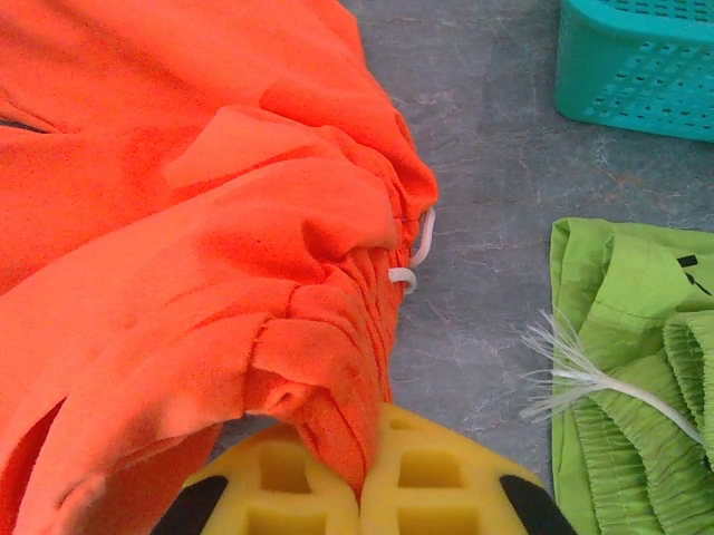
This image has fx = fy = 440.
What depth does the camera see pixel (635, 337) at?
About 9.3 in
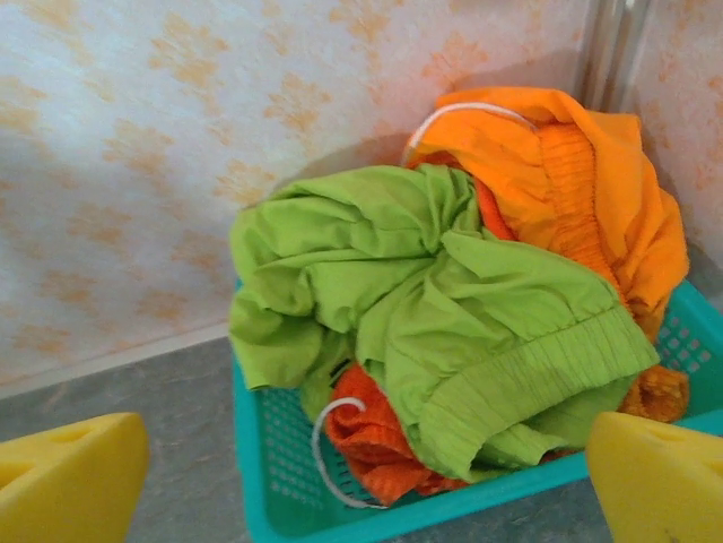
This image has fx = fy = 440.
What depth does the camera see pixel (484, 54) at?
About 15.3 in
